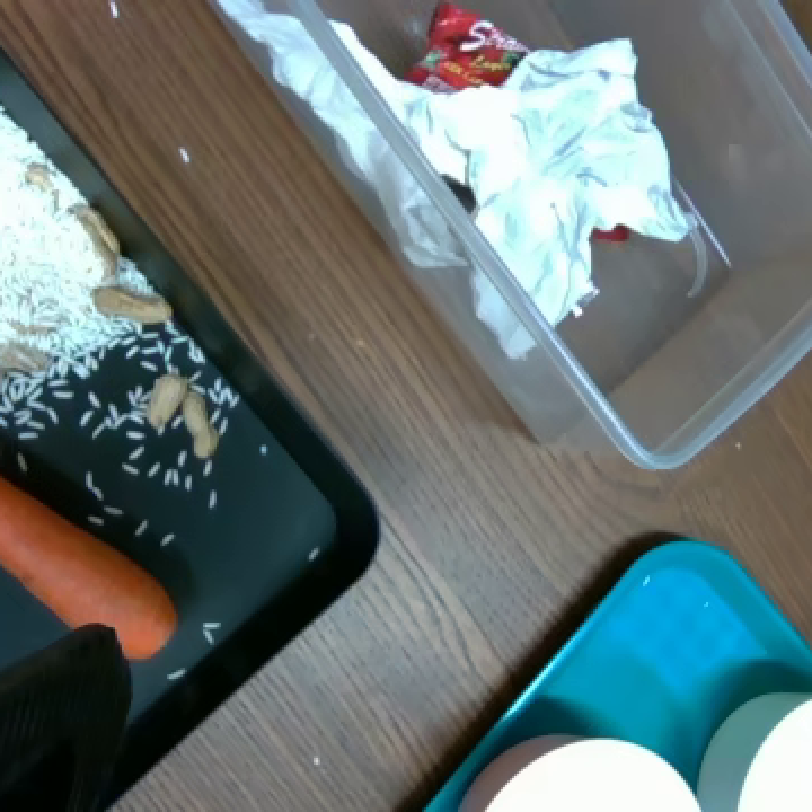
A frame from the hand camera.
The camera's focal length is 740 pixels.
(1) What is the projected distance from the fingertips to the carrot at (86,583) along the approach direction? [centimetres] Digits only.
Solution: 13.8
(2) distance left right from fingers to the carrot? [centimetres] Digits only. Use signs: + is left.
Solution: 14.2
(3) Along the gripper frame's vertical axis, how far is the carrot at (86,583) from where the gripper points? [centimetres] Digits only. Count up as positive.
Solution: -10.1
